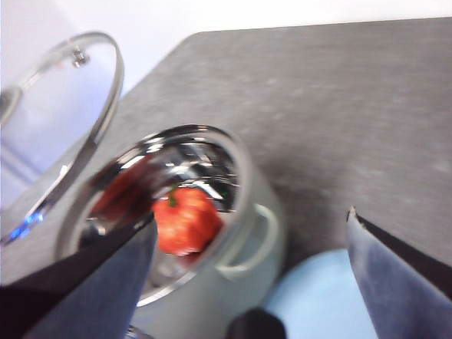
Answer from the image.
Lateral shift needed to align the end effector with the pumpkin seen at (186, 218)?
left by 7.4cm
How far ahead of the fingertips, along the approach axis, is the pumpkin seen at (186, 218)?
22.6cm
